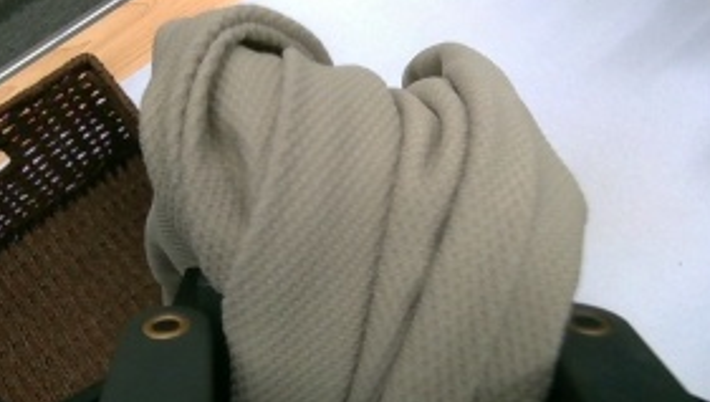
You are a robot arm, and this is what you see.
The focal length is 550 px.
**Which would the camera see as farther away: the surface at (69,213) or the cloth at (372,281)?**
the surface at (69,213)

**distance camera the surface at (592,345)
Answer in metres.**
0.076m

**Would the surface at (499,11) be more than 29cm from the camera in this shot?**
yes

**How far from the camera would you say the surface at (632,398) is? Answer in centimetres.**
6.5cm

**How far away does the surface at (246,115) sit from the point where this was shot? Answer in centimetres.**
7.8cm

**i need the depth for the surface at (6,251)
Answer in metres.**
0.404m

